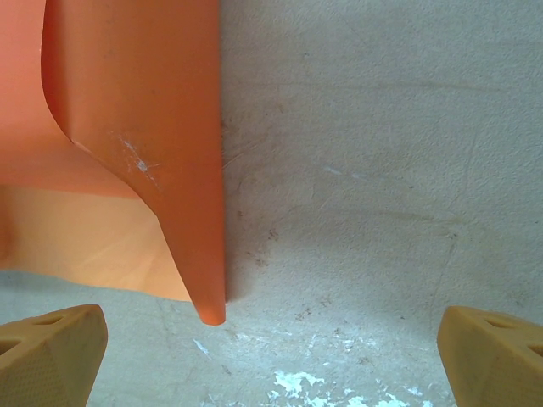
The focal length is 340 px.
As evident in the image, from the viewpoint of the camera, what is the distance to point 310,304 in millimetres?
130

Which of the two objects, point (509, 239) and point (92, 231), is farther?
point (92, 231)

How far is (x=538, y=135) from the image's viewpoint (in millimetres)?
100

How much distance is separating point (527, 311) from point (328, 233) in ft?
0.219

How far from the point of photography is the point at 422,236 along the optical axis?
0.114 m

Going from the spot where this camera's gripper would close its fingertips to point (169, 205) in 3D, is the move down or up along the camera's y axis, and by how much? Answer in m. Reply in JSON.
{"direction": "up", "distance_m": 0.033}

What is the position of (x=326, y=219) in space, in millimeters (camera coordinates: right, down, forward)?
(21, 7, 125)

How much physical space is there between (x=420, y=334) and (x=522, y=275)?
38mm

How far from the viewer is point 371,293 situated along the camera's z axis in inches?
4.79

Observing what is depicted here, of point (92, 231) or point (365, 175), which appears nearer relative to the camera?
point (365, 175)

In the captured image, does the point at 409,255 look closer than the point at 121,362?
Yes

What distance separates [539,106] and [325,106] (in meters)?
0.065

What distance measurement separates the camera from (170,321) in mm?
155

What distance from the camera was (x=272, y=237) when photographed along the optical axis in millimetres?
133

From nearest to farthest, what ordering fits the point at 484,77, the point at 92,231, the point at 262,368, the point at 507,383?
1. the point at 507,383
2. the point at 484,77
3. the point at 262,368
4. the point at 92,231

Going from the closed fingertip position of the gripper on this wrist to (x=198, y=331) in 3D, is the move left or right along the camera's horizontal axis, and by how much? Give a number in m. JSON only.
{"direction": "left", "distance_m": 0.033}

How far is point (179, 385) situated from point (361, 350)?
0.088 meters

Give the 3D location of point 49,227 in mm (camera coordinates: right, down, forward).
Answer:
(-116, 14, 175)

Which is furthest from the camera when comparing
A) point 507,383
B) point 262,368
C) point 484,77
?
point 262,368

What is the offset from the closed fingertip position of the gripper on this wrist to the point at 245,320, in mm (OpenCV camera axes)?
(-11, 17, 47)

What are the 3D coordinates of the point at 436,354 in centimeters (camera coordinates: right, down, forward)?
(5.8, 5.3, 11.5)

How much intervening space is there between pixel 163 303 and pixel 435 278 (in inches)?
4.58

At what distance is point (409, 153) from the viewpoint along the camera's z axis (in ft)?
0.373

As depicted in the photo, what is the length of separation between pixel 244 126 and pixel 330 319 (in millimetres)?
82

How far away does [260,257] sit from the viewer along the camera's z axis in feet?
0.446

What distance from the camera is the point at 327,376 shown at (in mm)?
130

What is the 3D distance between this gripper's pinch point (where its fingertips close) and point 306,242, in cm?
4.2
